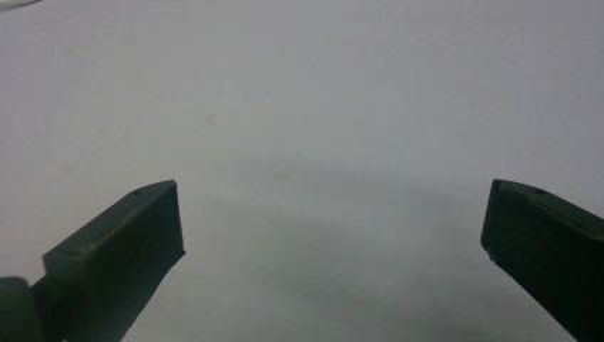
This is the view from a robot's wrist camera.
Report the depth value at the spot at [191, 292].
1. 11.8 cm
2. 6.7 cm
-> 1. 11.8 cm
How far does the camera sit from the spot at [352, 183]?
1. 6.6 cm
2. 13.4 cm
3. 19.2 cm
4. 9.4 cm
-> 2. 13.4 cm
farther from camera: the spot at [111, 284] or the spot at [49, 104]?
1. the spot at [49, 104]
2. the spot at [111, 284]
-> 1. the spot at [49, 104]
